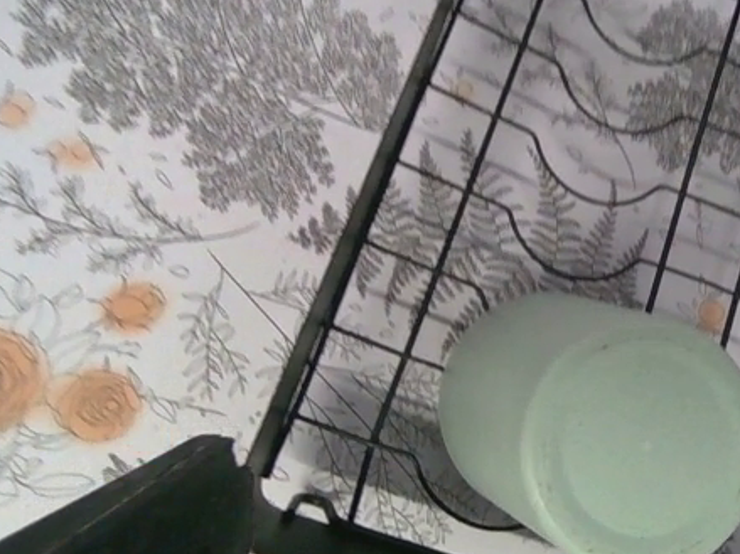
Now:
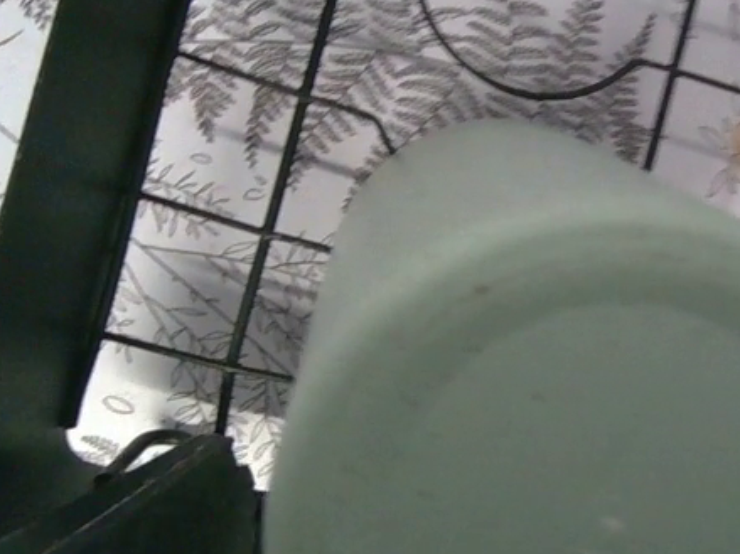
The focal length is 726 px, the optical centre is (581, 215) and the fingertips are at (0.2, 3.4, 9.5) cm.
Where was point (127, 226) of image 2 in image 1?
[321, 348]
